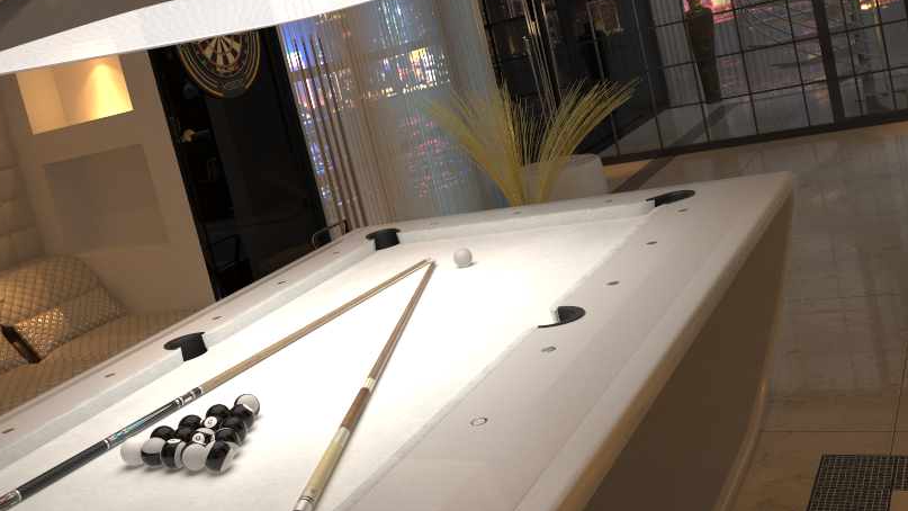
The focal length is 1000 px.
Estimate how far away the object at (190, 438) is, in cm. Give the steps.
Edge pixels: (121, 458), (259, 406)
Actual size ≈ 29.5 cm
Size in the image = √((259 − 121)² + (458 − 406)²) = 147 px
Distance = focal length × actual size ÷ size in the image = 1000 × 29.5 ÷ 147 = 200.7 cm
